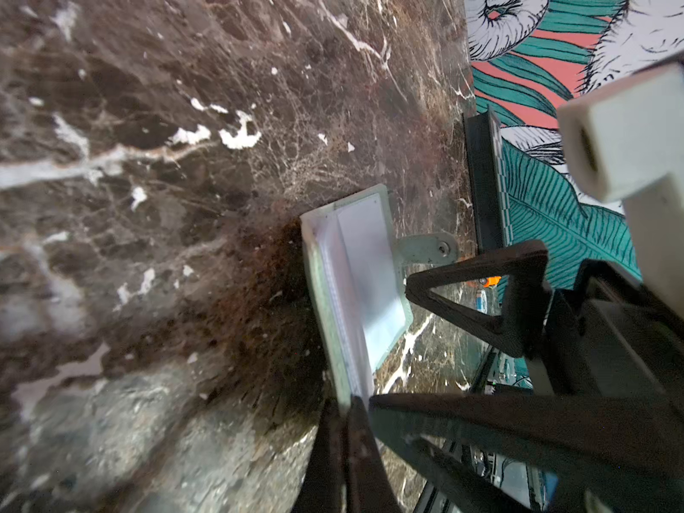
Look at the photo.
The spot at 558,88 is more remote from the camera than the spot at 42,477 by 46.5 cm.
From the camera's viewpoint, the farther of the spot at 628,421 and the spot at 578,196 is the spot at 578,196.
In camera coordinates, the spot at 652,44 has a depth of 46.0 cm.
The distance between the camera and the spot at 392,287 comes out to 20.8 cm.
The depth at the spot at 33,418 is 7.1 cm.
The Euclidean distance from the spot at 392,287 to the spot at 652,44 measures 63.7 cm.
